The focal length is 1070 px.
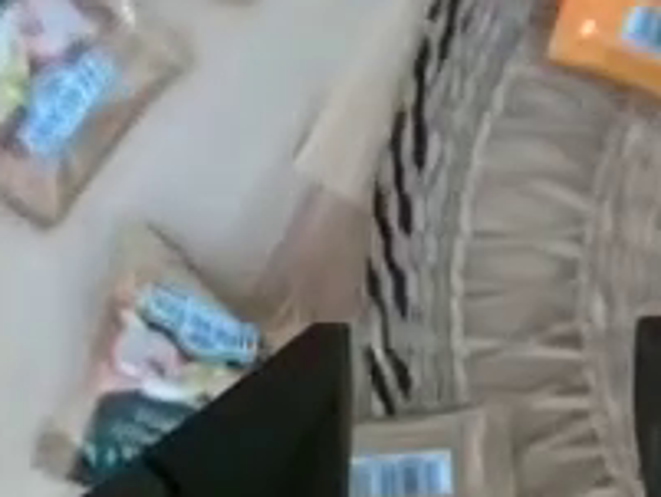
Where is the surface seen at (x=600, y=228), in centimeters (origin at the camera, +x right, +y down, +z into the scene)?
(7.8, -0.6, 30.4)

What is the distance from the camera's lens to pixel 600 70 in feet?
0.959

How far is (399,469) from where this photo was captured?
0.972 feet

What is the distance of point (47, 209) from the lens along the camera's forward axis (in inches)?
11.66

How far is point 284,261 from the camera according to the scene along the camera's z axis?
0.301m

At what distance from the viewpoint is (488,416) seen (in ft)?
0.981

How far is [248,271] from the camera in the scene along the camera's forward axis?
0.301 meters

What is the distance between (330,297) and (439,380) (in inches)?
1.51

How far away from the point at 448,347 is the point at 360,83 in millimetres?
79

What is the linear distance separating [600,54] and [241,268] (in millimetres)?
116

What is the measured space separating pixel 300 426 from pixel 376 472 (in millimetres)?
220

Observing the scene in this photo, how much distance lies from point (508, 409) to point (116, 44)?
15.0 centimetres

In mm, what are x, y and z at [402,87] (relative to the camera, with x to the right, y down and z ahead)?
(21, -46, 302)

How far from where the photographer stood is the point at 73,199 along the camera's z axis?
0.297 m

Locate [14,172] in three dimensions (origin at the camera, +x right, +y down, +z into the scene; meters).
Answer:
(-0.085, -0.021, 0.295)

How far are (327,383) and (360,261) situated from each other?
21.3 centimetres

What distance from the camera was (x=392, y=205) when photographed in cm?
30.0

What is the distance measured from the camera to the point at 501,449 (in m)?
0.298
